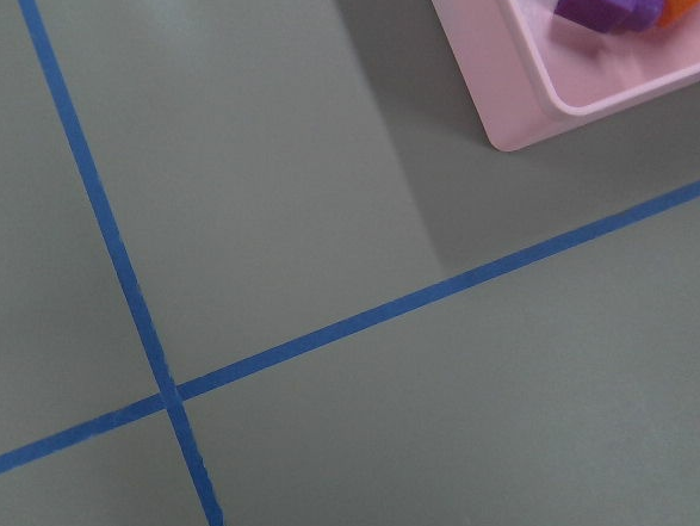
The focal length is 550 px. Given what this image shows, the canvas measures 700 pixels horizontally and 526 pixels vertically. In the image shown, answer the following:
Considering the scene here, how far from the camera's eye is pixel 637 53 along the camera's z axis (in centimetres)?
37.2

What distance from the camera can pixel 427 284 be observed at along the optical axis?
351 mm

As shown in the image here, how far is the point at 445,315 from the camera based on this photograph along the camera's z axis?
0.351 metres

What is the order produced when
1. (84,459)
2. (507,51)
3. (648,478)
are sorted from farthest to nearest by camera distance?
(648,478) > (84,459) > (507,51)

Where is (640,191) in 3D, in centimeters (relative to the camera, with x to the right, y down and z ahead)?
(19.1, -4.7, 36.8)

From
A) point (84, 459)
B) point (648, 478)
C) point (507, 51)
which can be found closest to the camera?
point (507, 51)

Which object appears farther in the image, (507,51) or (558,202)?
(558,202)

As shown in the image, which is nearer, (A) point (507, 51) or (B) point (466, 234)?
(A) point (507, 51)

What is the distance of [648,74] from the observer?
1.220 feet

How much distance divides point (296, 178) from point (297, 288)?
0.069 metres

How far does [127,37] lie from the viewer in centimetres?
34.6

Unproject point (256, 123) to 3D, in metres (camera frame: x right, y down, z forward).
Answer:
(-0.059, -0.088, 0.349)

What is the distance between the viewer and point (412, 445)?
0.343 metres

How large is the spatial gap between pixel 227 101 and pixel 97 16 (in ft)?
0.322

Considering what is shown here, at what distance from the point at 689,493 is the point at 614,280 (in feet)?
0.468

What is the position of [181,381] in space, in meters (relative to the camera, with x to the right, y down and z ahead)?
(-0.102, 0.072, 0.334)

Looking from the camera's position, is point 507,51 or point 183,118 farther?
point 183,118

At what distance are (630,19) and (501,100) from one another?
0.378ft

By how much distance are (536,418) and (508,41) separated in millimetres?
224

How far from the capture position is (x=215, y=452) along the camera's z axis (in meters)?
0.333

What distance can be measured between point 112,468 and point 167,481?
33mm

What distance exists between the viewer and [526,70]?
27.4 cm

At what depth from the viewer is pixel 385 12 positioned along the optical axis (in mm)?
361
